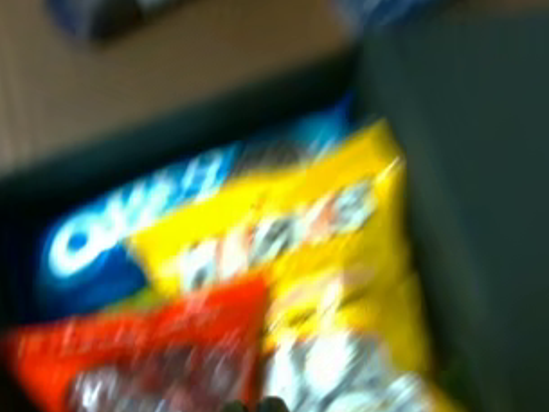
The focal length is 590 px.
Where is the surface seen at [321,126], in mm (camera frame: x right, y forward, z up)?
(19, 246, 33)

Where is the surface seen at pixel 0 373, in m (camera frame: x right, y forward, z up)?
(-0.107, 0.219, -0.065)

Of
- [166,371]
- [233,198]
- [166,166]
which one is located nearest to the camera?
[166,371]

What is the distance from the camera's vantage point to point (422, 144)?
8.37 inches

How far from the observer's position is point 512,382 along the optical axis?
200 mm

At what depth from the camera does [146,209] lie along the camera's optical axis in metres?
0.250

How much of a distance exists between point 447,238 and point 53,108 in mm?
212

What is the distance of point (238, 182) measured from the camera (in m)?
0.240

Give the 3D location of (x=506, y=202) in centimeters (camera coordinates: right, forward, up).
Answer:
(8.5, 22.0, 0.1)

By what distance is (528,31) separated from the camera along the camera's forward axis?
0.255 meters

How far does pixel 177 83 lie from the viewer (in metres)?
0.306

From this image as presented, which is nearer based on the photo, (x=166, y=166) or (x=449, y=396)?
(x=449, y=396)

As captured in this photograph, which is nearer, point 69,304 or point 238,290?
point 238,290

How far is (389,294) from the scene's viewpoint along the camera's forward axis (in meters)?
0.227

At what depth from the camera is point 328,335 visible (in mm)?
221

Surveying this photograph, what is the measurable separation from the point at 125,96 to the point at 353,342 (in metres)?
0.176

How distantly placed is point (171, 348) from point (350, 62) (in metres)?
0.132

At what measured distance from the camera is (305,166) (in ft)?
0.764

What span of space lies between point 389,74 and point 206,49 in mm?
124

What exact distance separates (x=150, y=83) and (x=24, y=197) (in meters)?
0.096

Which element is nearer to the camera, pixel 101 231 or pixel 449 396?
pixel 449 396

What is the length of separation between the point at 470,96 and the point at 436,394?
0.378 ft

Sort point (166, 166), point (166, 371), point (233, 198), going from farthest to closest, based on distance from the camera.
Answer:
1. point (166, 166)
2. point (233, 198)
3. point (166, 371)
